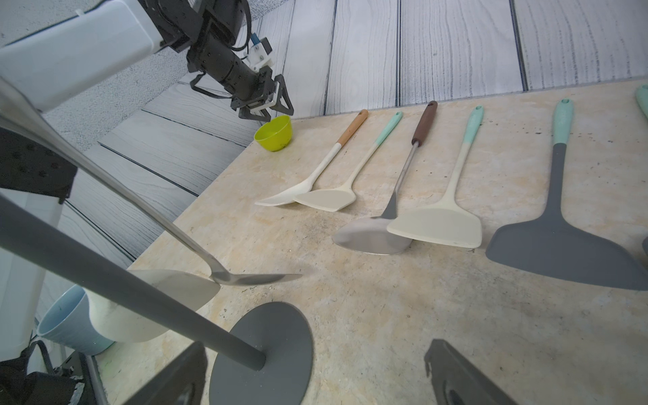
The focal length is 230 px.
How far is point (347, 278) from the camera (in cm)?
29.4
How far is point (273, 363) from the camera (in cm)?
26.1
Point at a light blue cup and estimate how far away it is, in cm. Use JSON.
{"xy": [64, 326], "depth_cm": 34.8}
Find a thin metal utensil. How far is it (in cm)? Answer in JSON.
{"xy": [363, 235], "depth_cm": 29.4}
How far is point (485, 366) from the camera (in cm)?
19.1
